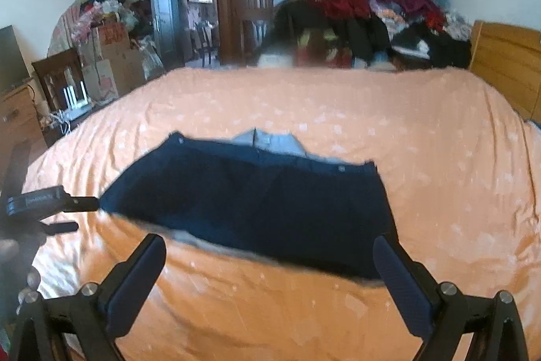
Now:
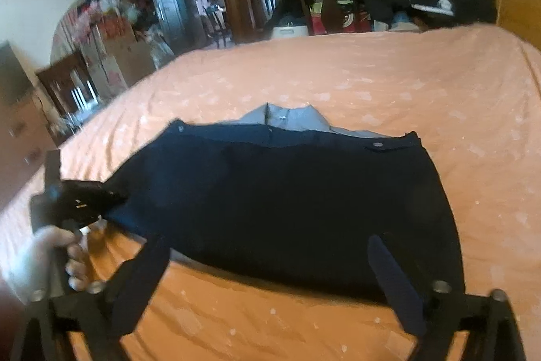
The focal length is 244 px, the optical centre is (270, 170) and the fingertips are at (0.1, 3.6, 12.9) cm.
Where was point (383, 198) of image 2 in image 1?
[342, 207]
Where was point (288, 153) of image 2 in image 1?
[272, 170]
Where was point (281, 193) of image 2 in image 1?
[267, 199]
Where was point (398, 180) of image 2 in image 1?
[354, 195]
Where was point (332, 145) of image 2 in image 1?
[306, 168]
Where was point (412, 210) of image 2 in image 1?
[362, 216]
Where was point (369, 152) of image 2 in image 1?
[334, 175]
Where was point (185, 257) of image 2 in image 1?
[193, 238]
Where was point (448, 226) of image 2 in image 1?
[391, 229]
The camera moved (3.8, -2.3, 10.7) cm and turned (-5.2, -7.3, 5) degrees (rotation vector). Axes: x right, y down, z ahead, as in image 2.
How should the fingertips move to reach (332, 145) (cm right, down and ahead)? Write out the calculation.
Same point in image 1: (306, 168)
Lens distortion: small
With the camera's turn undone = (306, 168) rotated by (5.2, 7.3, -5) degrees = (338, 141)
Parallax in x = 338 - 332 = 6 px, too small to triangulate
Estimated depth: about 36.2 cm
Right of the camera: about 9.5 cm
Down from the camera: about -3.8 cm
Offset = (right, down, depth) - fingertips = (9.5, -3.8, 36.2) - (0.1, 3.6, 12.9) = (9.4, -7.4, 23.3) cm
Is that point where the fingertips would close? no
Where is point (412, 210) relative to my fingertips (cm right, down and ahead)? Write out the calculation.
Same point in image 1: (362, 216)
Lens distortion: too large to triangulate
Estimated depth: about 24.5 cm
Right of the camera: about 16.4 cm
Down from the camera: about 4.7 cm
Offset = (right, down, depth) - fingertips = (16.4, 4.7, 24.5) - (0.1, 3.6, 12.9) = (16.3, 1.1, 11.6) cm
Is that point where the fingertips would close? no
